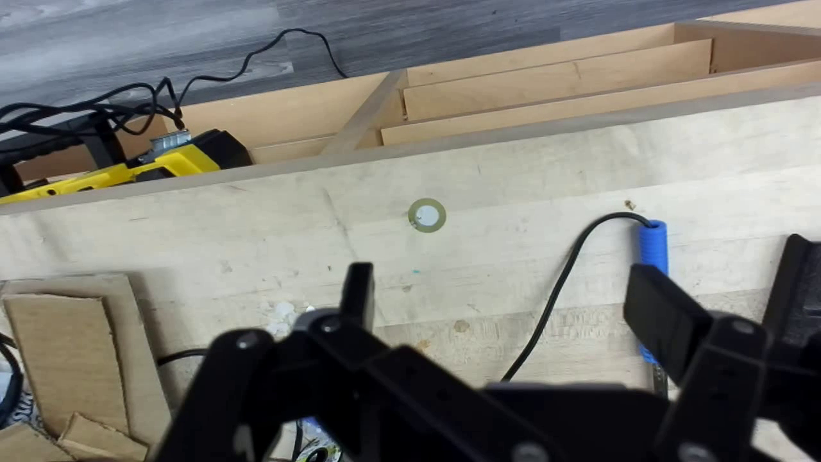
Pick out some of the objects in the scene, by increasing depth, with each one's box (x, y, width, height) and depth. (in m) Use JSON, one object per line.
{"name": "black plastic object", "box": [762, 234, 59, 112], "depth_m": 0.329}
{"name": "brown cardboard piece", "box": [3, 295, 125, 141], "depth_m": 0.362}
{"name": "brown cardboard piece", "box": [2, 274, 169, 173], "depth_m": 0.395}
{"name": "black cable", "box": [0, 334, 23, 91], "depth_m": 0.409}
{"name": "yellow power tool", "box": [0, 130, 252, 74], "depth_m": 0.576}

